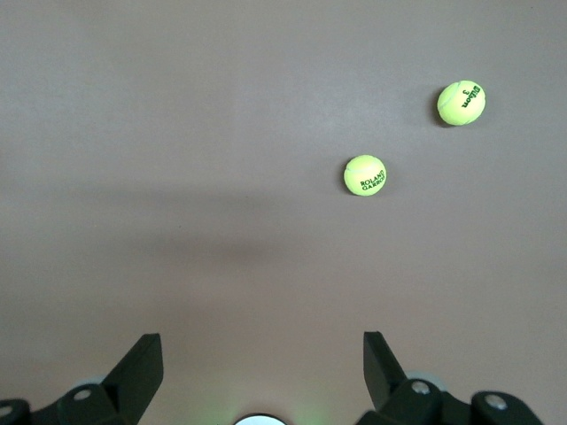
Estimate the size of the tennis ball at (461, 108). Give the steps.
True span ≈ 6.8 cm
Endpoints: (461, 81), (461, 125)
Span in the image = 125 - 81 = 44 px
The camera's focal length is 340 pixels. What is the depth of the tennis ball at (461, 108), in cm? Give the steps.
Depth = focal length · true span / span in the image = 340 · 6.8 / 44 = 52.5 cm
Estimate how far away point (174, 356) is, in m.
0.688
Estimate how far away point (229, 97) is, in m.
0.591
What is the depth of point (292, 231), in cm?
63.3
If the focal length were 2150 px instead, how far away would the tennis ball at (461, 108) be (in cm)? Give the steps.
Depth = focal length · true span / span in the image = 2150 · 6.8 / 44 = 332.3 cm
